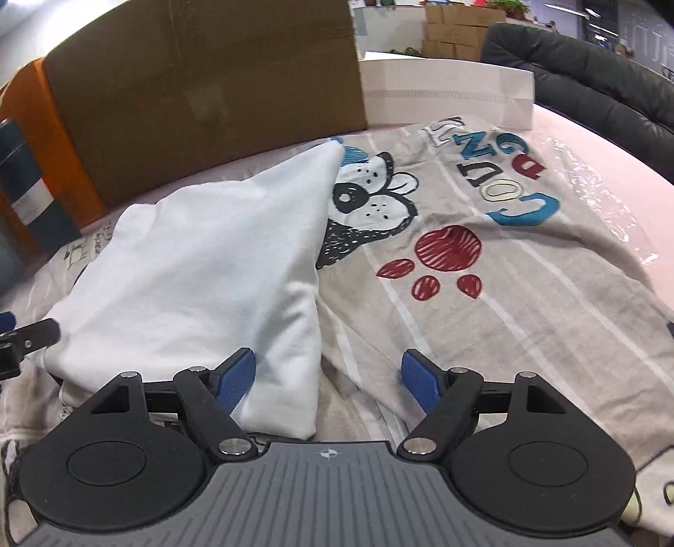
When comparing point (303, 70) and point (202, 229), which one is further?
point (303, 70)

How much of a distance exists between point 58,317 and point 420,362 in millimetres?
261

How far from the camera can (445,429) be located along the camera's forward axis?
0.062m

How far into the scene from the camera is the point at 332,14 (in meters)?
0.275

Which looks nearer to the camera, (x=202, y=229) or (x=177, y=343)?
(x=177, y=343)

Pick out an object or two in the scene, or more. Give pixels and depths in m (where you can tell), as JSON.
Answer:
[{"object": "white garment", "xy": [211, 269], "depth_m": 0.173}, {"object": "clear plastic sheet", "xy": [598, 194]}, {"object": "white box", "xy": [447, 95], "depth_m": 0.360}]

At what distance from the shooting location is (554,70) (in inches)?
34.87

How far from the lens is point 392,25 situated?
201.6 centimetres

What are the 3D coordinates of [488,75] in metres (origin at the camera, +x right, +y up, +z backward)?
(0.227, 0.285, -0.325)

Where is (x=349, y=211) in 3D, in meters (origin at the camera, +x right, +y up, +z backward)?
(0.019, 0.056, -0.250)

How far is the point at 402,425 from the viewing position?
130mm

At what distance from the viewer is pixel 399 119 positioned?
0.396 meters

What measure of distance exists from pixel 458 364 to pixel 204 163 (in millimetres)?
395

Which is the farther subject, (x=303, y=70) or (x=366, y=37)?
(x=366, y=37)

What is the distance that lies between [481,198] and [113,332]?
0.276 m

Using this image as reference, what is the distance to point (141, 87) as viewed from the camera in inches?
11.41

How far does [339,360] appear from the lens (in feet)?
0.508

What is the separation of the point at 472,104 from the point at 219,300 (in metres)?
0.417
